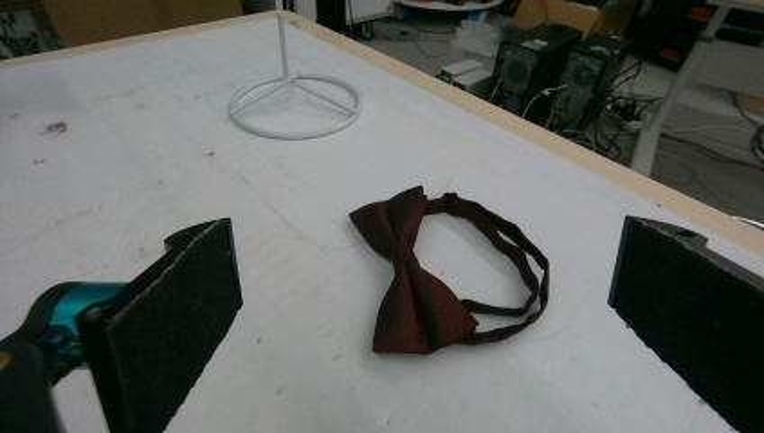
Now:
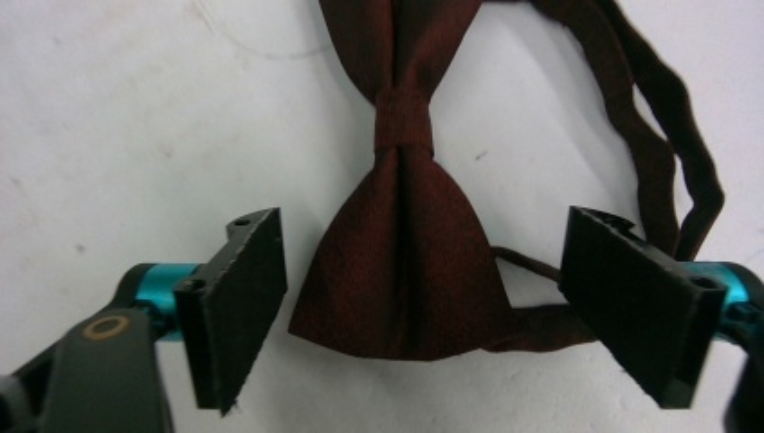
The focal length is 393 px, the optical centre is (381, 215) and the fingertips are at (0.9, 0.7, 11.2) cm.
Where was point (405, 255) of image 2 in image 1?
[420, 305]
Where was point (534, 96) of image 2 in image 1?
[460, 246]
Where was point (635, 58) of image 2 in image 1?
[494, 221]
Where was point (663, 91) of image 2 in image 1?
[510, 230]
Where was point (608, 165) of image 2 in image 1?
[504, 267]
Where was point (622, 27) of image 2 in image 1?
[486, 212]
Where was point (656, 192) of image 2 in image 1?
[525, 268]
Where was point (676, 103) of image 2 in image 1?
[516, 233]
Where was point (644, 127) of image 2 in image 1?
[507, 244]
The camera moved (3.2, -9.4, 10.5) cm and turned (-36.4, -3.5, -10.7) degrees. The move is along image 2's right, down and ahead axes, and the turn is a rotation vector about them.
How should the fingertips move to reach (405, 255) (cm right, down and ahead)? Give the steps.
Match in image 1: (420, 305)
Lens distortion: small
Corrected for the turn = (420, 305) rotated by (36.4, 3.5, 10.7) degrees = (455, 54)
Parallax in y = 54 − 255 = -201 px
Pixels from centre = 54 − 215 = -161 px
Depth = (focal length × move down − pixels from centre × move ahead) / parallax = (393 × (-9.4) − (-161) × 10.5) / (-201) = (-3694.2 − (-1690.5)) / (-201) = -2003.7 / (-201) = 10.0 cm
Right of the camera = (x − centre x) × depth / focal length = (405 − 381) × 10.0 / 393 = 0.6 cm
Down from the camera = (y − centre y) × depth / focal length = (255 − 215) × 10.0 / 393 = 1.0 cm
From the fingertips = (right, down, depth) − fingertips = (0.6, 1.0, 10.0) − (0.9, 0.7, 11.2) = (-0.3, 0.3, -1.2) cm
Would closing now pinch that exact spot? yes
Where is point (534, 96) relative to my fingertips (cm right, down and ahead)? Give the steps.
Match in image 1: (460, 246)
Lens distortion: small
Corrected for the turn = (460, 246) rotated by (36.4, 3.5, 10.7) degrees = (519, -8)
Parallax in y = -8 − 96 = -104 px
Pixels from centre = -8 − 215 = -223 px
Depth = (focal length × move down − pixels from centre × move ahead) / parallax = (393 × (-9.4) − (-223) × 10.5) / (-104) = (-3694.2 − (-2341.5)) / (-104) = -1352.7 / (-104) = 13.0 cm
Right of the camera = (x − centre x) × depth / focal length = (534 − 381) × 13.0 / 393 = 5.1 cm
Down from the camera = (y − centre y) × depth / focal length = (96 − 215) × 13.0 / 393 = -3.9 cm
From the fingertips = (right, down, depth) − fingertips = (5.1, -3.9, 13.0) − (0.9, 0.7, 11.2) = (4.2, -4.6, 1.8) cm
Would closing now pinch that exact spot? no
